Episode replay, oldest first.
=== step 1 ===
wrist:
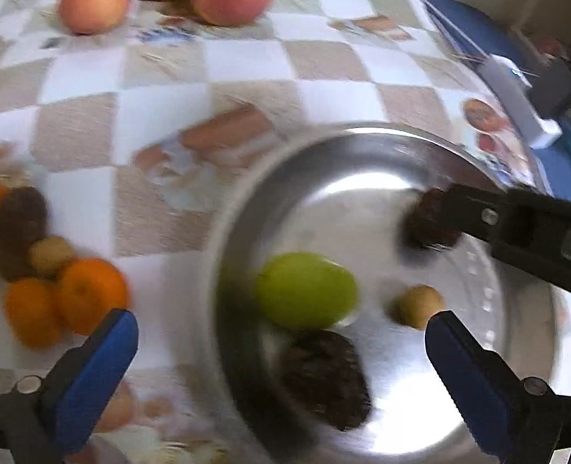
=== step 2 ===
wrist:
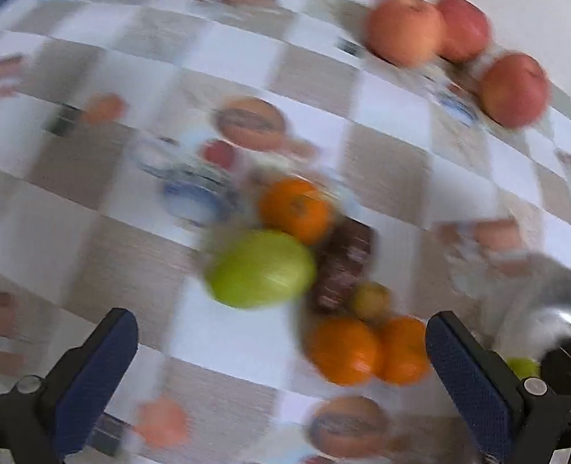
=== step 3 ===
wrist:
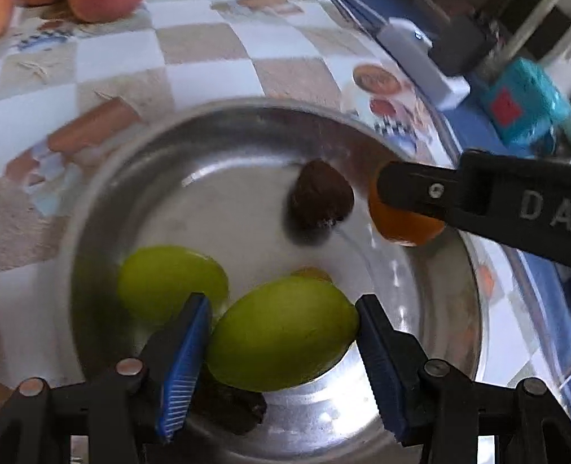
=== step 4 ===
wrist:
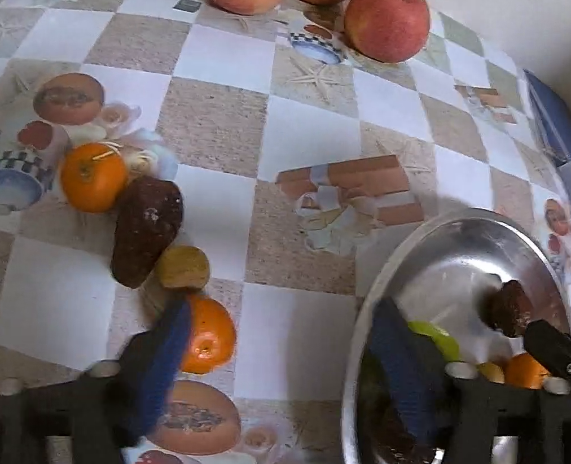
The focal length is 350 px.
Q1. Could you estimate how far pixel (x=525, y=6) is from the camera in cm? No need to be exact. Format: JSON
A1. {"estimate_cm": 31}

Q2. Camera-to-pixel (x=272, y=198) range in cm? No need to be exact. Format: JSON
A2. {"estimate_cm": 20}

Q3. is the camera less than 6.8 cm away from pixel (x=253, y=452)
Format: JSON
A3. {"estimate": false}

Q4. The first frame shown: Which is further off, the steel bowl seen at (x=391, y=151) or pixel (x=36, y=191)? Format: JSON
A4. {"estimate": "steel bowl seen at (x=391, y=151)"}

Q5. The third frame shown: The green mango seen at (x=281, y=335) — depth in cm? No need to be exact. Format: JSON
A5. {"estimate_cm": 10}

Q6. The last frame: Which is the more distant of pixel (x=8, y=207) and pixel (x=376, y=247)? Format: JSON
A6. {"estimate": "pixel (x=376, y=247)"}

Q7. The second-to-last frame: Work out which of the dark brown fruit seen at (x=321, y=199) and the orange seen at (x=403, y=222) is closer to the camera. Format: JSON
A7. {"estimate": "orange"}

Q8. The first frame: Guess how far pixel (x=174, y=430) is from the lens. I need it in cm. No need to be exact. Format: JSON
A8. {"estimate_cm": 15}

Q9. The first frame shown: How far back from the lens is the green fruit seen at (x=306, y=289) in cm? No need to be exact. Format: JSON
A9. {"estimate_cm": 15}

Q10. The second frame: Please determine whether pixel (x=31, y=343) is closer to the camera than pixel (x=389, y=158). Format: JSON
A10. {"estimate": true}

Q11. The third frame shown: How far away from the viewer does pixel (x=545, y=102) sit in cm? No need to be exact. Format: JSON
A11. {"estimate_cm": 28}

